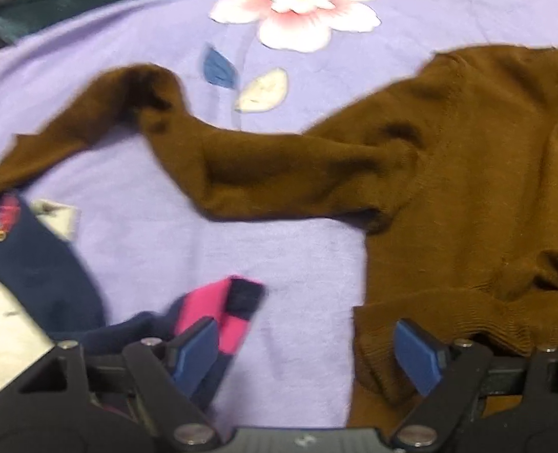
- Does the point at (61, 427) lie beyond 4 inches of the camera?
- no
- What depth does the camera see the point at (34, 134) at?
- around 10.6 inches
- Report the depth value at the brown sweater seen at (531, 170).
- around 8.5 inches
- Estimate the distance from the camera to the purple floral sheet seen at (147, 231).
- around 9.3 inches
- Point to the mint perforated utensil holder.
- I don't see a mint perforated utensil holder.
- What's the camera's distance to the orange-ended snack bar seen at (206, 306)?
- I don't see the orange-ended snack bar anywhere in the frame.
